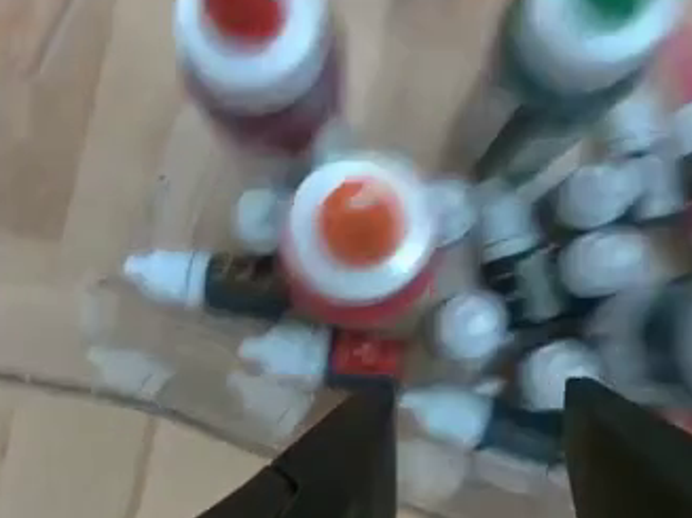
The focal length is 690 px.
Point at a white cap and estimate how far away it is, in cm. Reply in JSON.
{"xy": [542, 375], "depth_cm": 18.6}
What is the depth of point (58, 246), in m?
0.22
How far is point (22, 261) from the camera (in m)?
0.22
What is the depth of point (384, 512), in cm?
8.8
